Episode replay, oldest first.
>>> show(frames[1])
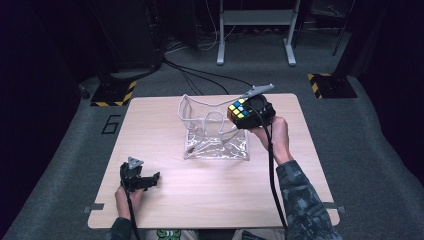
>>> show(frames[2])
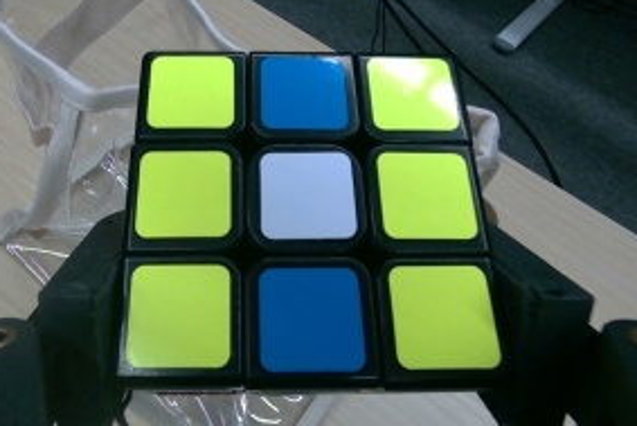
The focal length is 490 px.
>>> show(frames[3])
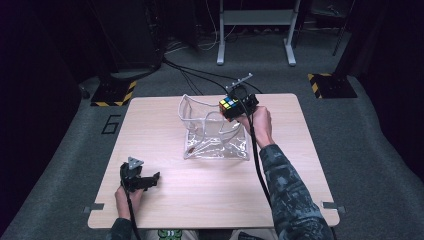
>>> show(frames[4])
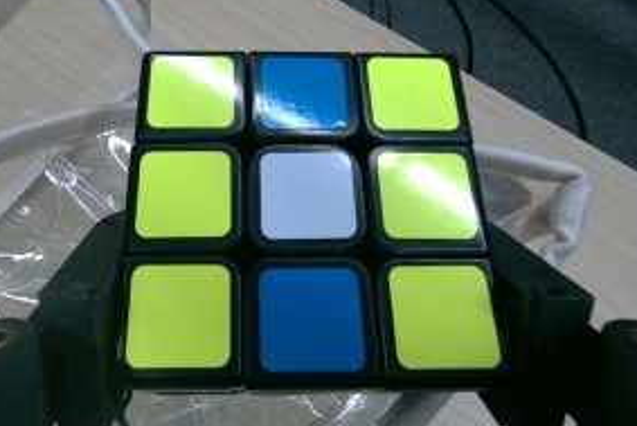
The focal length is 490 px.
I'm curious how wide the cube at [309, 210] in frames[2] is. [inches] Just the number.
2.3

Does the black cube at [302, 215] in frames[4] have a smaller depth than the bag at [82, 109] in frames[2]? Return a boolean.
true

